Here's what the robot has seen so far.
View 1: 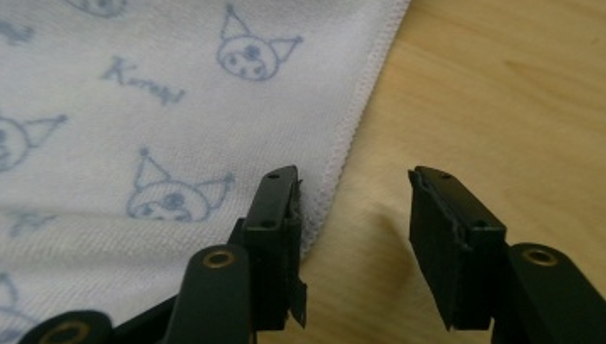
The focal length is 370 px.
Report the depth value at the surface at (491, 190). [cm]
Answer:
12.3 centimetres
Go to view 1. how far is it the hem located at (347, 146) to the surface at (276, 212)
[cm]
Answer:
5.5 centimetres
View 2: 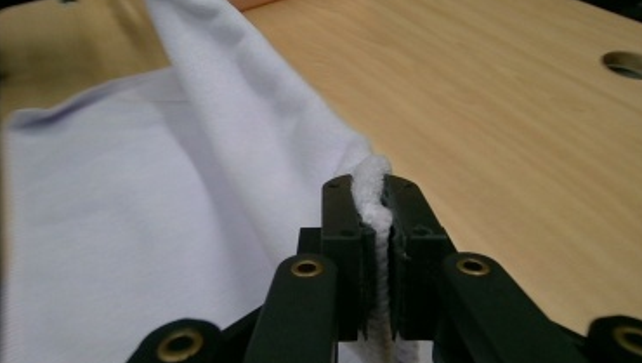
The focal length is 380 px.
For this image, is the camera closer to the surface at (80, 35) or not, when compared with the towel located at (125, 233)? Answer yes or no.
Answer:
No
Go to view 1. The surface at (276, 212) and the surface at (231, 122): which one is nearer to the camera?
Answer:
The surface at (276, 212)
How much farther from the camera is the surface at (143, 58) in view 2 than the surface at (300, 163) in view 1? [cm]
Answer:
30.6 centimetres
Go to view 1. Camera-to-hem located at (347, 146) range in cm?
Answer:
12.2 centimetres
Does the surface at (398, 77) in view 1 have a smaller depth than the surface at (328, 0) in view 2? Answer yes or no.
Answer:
Yes
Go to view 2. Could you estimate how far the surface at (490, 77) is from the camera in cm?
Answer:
34.3 centimetres
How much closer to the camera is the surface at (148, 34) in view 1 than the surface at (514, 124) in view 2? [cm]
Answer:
17.3 centimetres
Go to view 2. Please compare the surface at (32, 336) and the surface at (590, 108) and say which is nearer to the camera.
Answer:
The surface at (32, 336)
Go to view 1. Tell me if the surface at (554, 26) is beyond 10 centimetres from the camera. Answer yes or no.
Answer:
Yes
